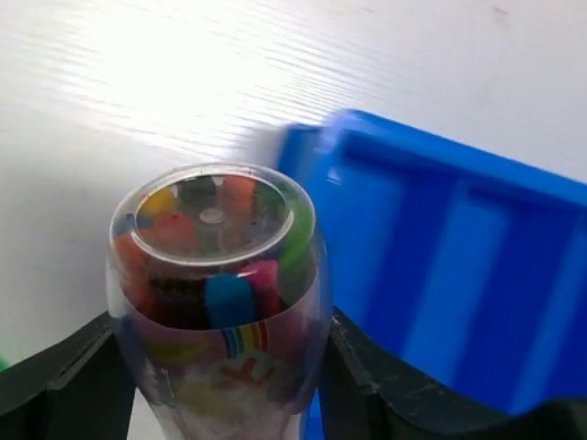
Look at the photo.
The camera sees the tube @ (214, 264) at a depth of 10 cm.
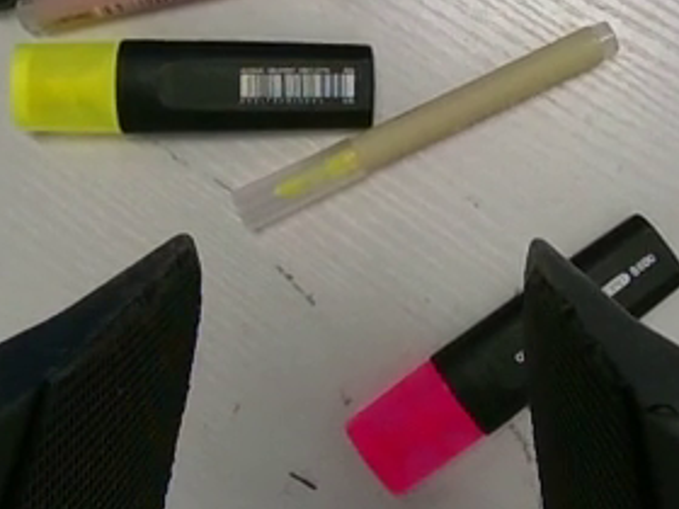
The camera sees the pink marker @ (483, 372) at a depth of 27 cm.
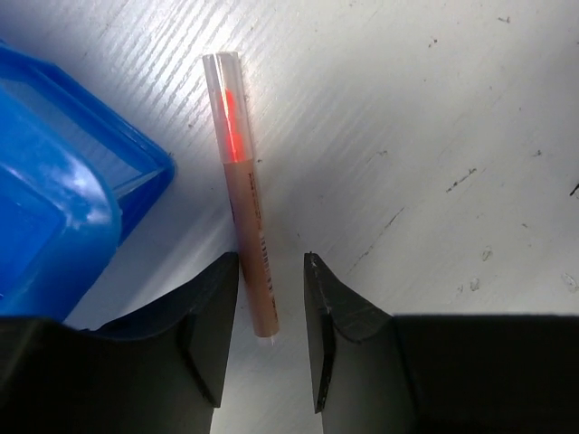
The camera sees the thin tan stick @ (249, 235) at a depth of 14 cm.
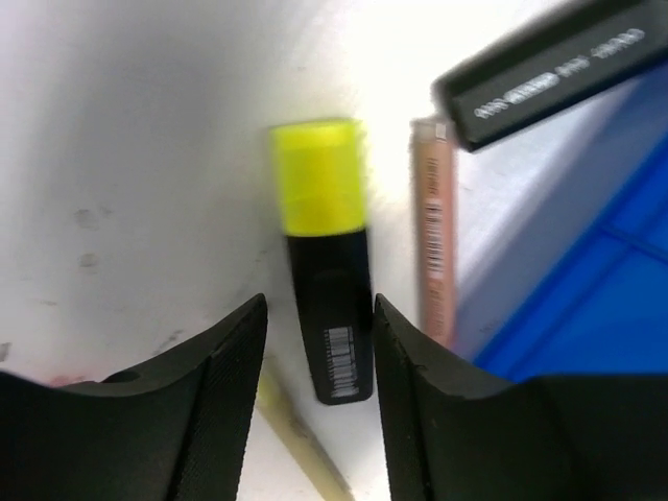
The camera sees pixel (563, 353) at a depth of 13 cm.
